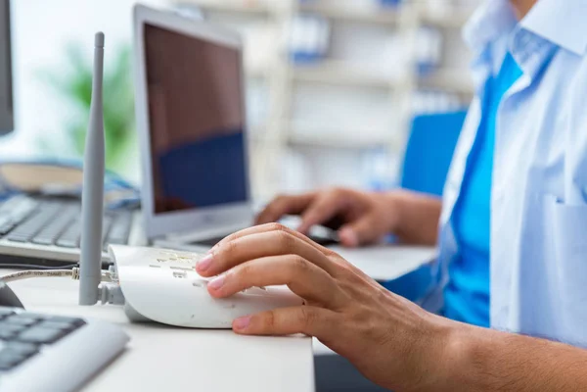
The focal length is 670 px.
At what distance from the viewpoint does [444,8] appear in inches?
158

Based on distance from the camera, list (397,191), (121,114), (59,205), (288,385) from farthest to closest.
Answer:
1. (121,114)
2. (397,191)
3. (59,205)
4. (288,385)

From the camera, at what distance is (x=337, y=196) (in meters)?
1.32

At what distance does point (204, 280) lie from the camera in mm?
575

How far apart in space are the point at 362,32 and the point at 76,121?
6.13 feet

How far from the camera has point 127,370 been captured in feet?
1.47

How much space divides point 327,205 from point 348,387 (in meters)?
0.41

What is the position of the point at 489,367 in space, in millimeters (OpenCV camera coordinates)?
(190, 167, 646)

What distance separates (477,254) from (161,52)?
61 centimetres

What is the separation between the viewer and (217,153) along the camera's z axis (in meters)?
1.29

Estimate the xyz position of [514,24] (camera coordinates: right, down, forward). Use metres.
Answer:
(0.43, -0.33, 1.28)

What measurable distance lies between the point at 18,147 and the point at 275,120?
162 centimetres

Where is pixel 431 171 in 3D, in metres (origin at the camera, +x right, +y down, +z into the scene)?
(0.44, -0.08, 2.12)

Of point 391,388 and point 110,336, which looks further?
point 391,388

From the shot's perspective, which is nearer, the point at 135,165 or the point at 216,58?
the point at 216,58

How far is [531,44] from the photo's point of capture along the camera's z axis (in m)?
1.01

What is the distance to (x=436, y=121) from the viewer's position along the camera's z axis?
6.98ft

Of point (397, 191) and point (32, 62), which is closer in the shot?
point (397, 191)

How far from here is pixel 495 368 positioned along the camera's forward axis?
2.12ft

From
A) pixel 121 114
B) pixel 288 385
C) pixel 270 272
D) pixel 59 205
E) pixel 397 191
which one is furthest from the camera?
pixel 121 114

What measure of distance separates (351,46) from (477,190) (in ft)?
10.7

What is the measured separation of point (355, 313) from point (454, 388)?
0.14 meters

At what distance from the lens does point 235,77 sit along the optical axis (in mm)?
1387
